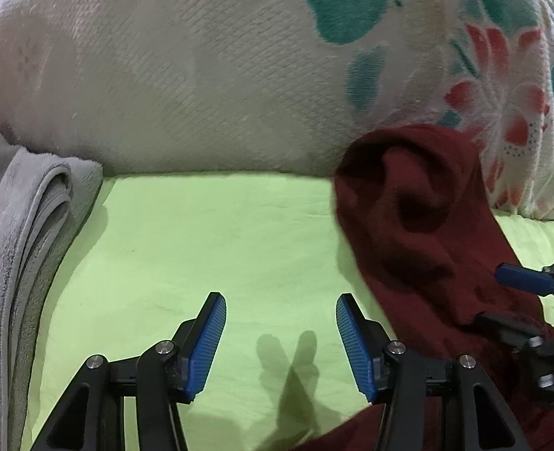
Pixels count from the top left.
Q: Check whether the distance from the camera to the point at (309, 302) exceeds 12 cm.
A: yes
